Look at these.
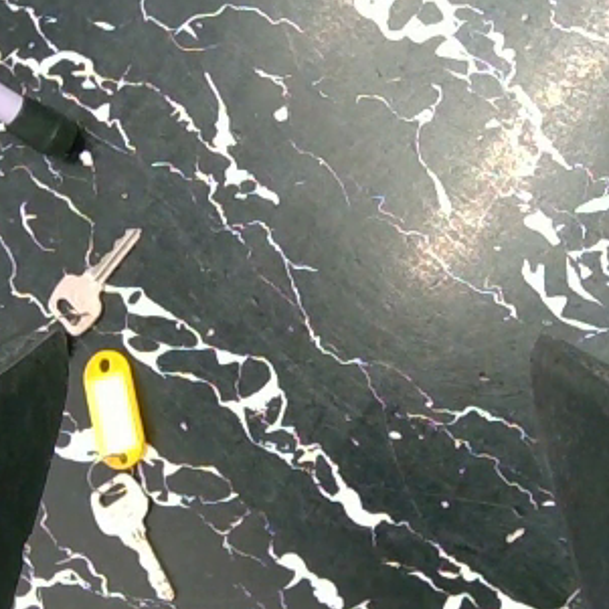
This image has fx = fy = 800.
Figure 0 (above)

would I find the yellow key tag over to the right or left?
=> left
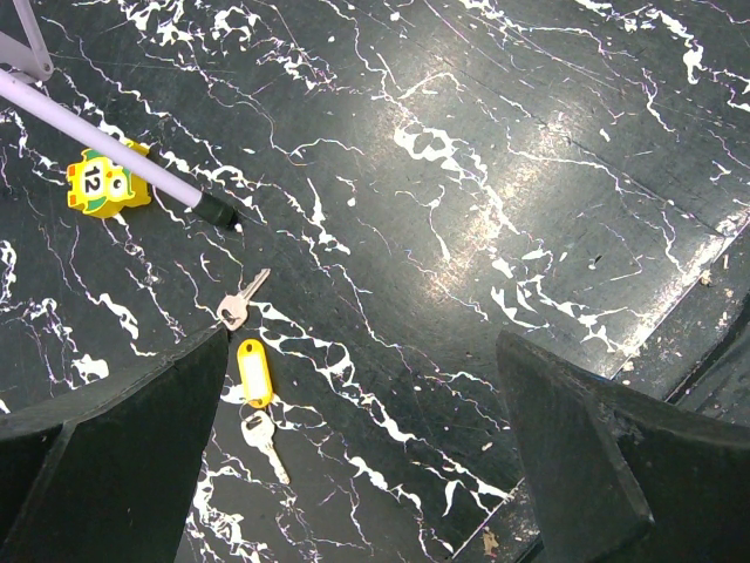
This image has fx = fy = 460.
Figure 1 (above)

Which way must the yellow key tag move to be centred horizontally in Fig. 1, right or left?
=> right
